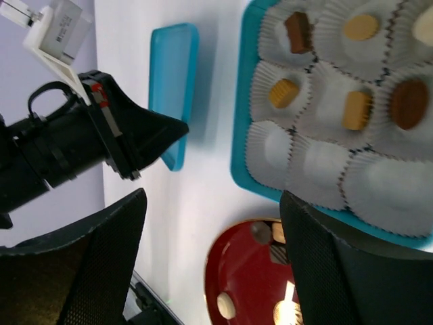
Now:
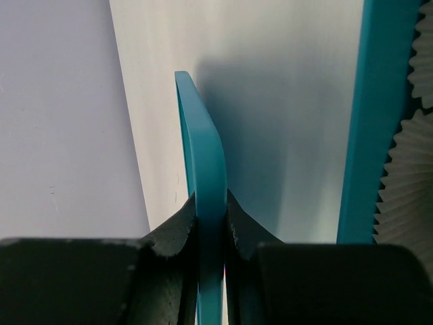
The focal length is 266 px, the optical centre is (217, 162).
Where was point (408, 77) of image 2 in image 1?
[257, 49]
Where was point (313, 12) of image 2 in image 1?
[233, 29]
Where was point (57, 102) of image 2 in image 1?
[40, 74]
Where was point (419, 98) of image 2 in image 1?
[260, 56]
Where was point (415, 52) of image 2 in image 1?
[258, 42]
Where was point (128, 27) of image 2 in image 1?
[113, 25]
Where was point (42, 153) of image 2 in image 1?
[19, 115]
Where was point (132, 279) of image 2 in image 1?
on the gripper
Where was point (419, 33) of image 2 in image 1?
[258, 36]
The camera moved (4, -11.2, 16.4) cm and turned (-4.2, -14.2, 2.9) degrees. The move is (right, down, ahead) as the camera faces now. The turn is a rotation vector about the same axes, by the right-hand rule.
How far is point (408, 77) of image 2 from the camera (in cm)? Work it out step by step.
In image 1: (257, 49)
Lens distortion: small
Corrected for the turn = (257, 49) rotated by (4.2, 14.2, -2.9) degrees = (324, 12)
Shift in x = 324 - 408 = -84 px
Pixels from centre = 324 - 217 = 107 px
Depth = (focal length * move right - pixels from centre * move ahead) / shift = (266 * 4 - 107 * 16.4) / (-84) = (1064 - 1754.8) / (-84) = -690.8 / (-84) = 8.2 cm
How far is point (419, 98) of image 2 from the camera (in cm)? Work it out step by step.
In image 1: (260, 56)
Lens distortion: small
Corrected for the turn = (260, 56) rotated by (4.2, 14.2, -2.9) degrees = (328, 20)
Shift in x = 328 - 419 = -91 px
Pixels from centre = 328 - 217 = 111 px
Depth = (focal length * move right - pixels from centre * move ahead) / shift = (266 * 4 - 111 * 16.4) / (-91) = (1064 - 1820.4) / (-91) = -756.4 / (-91) = 8.3 cm
